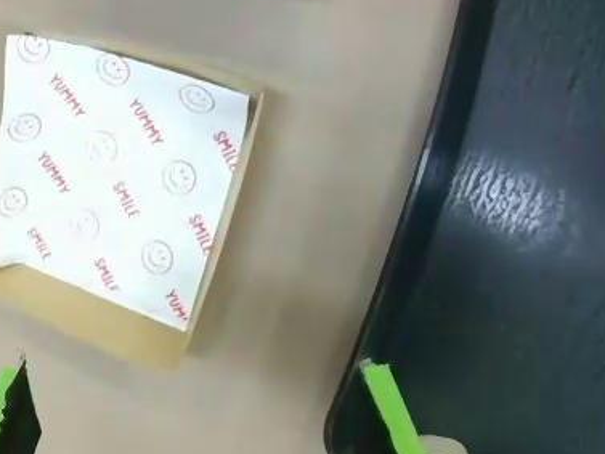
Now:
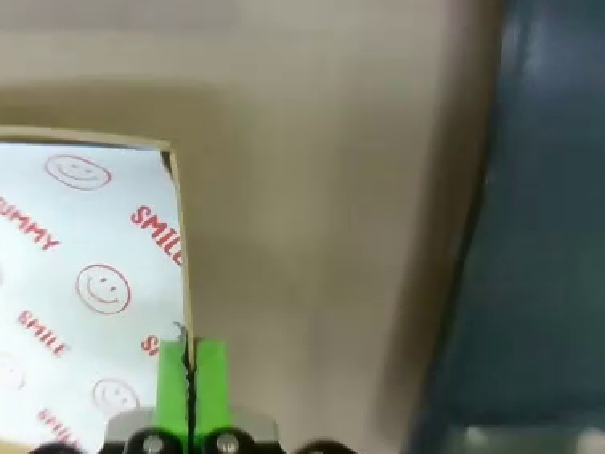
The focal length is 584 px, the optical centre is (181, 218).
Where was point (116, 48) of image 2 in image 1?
[203, 62]
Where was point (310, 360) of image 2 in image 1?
[281, 321]
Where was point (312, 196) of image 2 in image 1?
[306, 188]
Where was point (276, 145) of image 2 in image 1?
[289, 146]
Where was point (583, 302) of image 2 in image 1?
[510, 331]
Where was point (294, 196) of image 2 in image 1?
[294, 185]
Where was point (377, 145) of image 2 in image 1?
[357, 161]
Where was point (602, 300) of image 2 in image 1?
[528, 335]
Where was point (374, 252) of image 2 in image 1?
[343, 243]
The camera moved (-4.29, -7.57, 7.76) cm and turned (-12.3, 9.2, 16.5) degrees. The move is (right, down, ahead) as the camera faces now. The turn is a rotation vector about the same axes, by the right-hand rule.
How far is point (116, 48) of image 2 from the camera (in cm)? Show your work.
In image 1: (203, 62)
Lens distortion: small
With the camera's turn undone = (203, 62) rotated by (12.3, -9.2, -16.5) degrees = (38, -70)
Disparity in y = -70 − 48 = -118 px
Pixels from centre = -70 − 218 = -288 px
Depth = (focal length × move down − pixels from centre × move ahead) ÷ disparity = (584 × (-7.57) − (-288) × 7.76) ÷ (-118) = (-4420.88 − (-2234.88)) ÷ (-118) = -2186 ÷ (-118) = 18.5 cm
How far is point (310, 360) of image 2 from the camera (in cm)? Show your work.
In image 1: (281, 321)
Lens distortion: small
With the camera's turn undone = (281, 321) rotated by (12.3, -9.2, -16.5) degrees = (193, 177)
Disparity in y = 177 − 360 = -183 px
Pixels from centre = 177 − 218 = -41 px
Depth = (focal length × move down − pixels from centre × move ahead) ÷ disparity = (584 × (-7.57) − (-41) × 7.76) ÷ (-183) = (-4420.88 − (-318.16)) ÷ (-183) = -4102.72 ÷ (-183) = 22.4 cm
